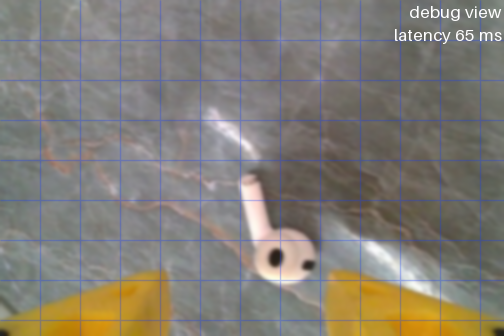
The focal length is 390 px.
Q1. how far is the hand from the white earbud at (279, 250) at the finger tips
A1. Around 0.022 metres, I'd say.

